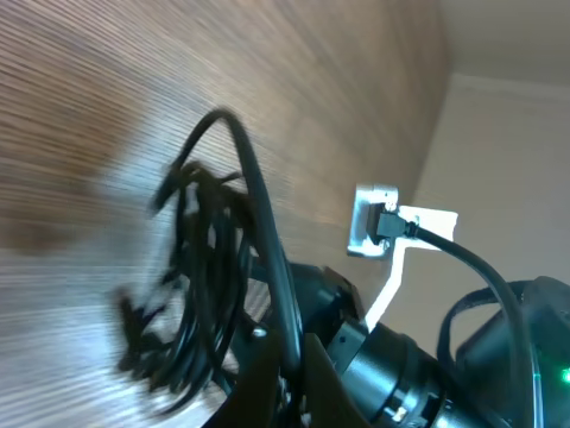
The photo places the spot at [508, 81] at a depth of 0.779 meters.
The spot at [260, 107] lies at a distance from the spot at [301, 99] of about 0.061 meters.
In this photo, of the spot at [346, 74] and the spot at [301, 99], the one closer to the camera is the spot at [301, 99].
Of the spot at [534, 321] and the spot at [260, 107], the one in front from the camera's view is the spot at [534, 321].
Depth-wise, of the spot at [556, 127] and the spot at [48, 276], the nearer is the spot at [48, 276].
